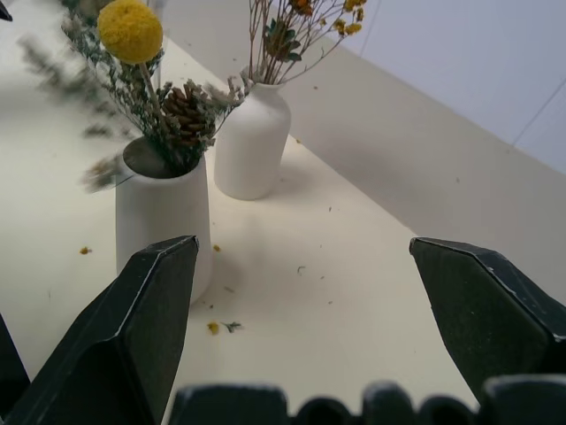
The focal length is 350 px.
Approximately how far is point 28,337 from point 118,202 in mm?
132

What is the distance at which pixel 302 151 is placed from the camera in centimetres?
51.8

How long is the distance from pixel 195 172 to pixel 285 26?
18.3 cm

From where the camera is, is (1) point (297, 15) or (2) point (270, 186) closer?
(1) point (297, 15)

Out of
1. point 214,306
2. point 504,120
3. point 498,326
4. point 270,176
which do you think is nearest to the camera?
point 498,326

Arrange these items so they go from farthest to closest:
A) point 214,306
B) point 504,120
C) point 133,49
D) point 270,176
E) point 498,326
point 504,120, point 270,176, point 214,306, point 133,49, point 498,326

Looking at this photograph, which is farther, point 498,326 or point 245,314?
point 245,314

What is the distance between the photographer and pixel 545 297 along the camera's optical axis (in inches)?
2.51

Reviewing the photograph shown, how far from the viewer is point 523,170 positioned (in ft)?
2.110

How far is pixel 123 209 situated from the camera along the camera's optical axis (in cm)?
23.5

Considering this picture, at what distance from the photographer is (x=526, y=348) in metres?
0.061

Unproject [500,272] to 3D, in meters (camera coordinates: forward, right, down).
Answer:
(0.070, 0.045, 0.012)

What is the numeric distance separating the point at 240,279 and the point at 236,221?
76mm

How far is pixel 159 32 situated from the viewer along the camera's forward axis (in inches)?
5.95

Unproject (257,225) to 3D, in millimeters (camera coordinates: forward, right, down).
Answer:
(397, -24, 15)

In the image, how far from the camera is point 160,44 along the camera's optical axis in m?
0.155

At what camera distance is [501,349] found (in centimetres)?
6.6

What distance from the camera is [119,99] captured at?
0.189m

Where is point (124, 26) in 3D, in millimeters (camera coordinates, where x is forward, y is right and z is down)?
(144, -65, -77)

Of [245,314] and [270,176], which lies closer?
[245,314]

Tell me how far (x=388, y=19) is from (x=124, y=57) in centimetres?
73.4

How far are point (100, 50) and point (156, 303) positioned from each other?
0.488 ft

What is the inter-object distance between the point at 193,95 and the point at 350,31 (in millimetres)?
180
